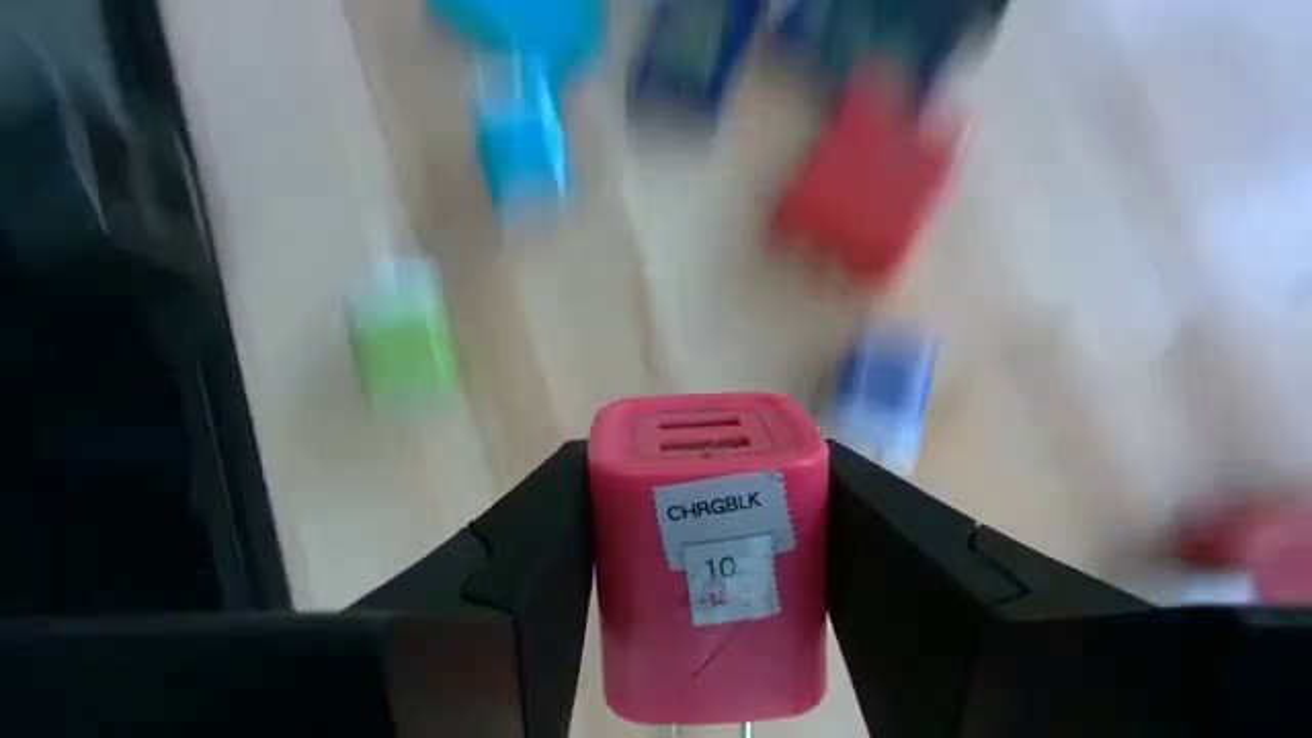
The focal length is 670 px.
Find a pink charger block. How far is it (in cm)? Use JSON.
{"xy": [708, 462], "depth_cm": 8.7}
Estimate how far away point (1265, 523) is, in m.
0.195
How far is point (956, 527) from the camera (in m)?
0.073
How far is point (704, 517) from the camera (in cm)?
8.4
